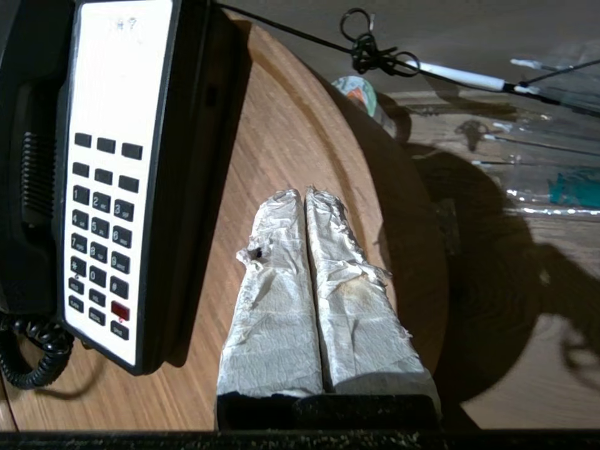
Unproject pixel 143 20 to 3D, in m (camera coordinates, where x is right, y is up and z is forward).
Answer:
(-0.079, 0.102, 0.195)

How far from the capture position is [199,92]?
0.208 metres

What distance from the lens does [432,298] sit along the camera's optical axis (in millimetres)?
224

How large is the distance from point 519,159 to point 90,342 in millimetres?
650

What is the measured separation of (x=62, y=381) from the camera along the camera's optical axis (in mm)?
310

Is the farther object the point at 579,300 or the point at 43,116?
the point at 579,300

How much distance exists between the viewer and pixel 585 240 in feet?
2.082

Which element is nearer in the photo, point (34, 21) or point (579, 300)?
point (34, 21)

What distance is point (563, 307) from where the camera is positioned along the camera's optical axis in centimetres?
65.5

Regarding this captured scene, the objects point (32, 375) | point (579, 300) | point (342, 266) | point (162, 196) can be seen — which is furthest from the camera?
point (579, 300)

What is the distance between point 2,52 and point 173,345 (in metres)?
0.194

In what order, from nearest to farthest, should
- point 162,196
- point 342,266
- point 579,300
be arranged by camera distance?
1. point 342,266
2. point 162,196
3. point 579,300

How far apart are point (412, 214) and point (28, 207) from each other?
22.9cm

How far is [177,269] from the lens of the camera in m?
0.224

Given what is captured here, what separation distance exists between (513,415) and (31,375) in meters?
0.724

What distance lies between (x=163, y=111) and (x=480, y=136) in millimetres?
640

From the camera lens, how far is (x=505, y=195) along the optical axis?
0.677 m

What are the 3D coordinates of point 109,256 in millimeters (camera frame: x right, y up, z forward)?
(-111, -19, 224)

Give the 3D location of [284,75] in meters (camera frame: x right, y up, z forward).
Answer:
(-0.009, 0.079, 0.213)

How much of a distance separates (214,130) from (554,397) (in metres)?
0.719

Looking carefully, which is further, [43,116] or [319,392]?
[43,116]

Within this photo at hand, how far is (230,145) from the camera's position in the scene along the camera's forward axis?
0.233 metres

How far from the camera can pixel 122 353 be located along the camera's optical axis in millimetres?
228
